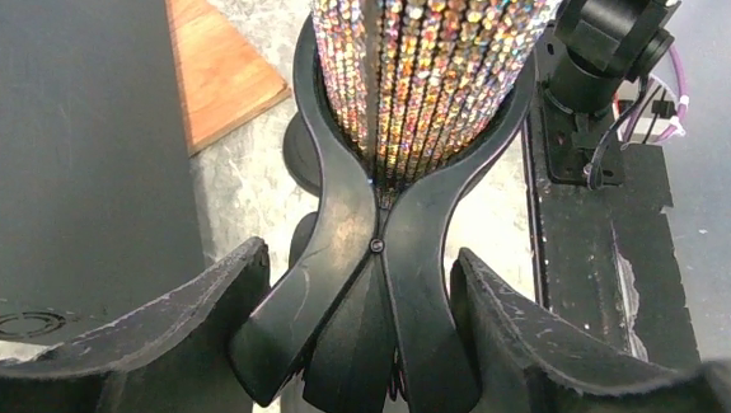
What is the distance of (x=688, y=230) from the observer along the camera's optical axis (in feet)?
1.535

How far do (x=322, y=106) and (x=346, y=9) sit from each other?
4.5cm

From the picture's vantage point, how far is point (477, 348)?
10.6cm

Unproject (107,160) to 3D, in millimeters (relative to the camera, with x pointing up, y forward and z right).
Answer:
(29, 355, -165)

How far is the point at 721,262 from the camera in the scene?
0.456 meters

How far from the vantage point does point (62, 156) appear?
1.042 feet

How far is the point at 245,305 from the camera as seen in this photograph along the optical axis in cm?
11.6

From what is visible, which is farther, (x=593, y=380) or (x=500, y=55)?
(x=500, y=55)

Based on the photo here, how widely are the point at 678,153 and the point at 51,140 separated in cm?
51.1

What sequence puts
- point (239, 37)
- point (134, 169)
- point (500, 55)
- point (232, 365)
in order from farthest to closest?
point (239, 37) → point (134, 169) → point (232, 365) → point (500, 55)

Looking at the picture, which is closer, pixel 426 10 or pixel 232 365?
pixel 426 10

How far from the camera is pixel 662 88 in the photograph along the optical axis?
1.778ft

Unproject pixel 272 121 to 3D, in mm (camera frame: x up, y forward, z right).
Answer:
(79, 510, -85)

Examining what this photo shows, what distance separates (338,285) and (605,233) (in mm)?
409

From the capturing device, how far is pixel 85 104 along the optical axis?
1.170 feet

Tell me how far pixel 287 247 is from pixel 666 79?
16.50 inches

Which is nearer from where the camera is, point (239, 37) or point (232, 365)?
point (232, 365)

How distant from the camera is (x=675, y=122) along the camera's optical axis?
1.681 feet

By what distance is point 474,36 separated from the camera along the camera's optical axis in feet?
0.257

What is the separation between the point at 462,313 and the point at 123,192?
0.295 meters

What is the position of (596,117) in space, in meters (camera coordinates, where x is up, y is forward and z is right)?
(0.083, 0.502, 0.217)

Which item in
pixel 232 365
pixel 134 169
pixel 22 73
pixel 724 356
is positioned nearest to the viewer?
pixel 232 365

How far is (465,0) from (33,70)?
0.332m
